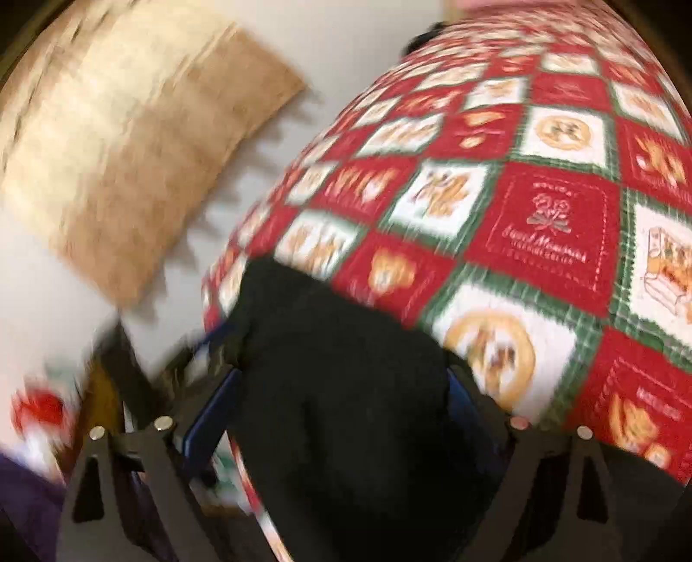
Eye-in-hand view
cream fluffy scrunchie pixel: No cream fluffy scrunchie in view.
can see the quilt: YES.
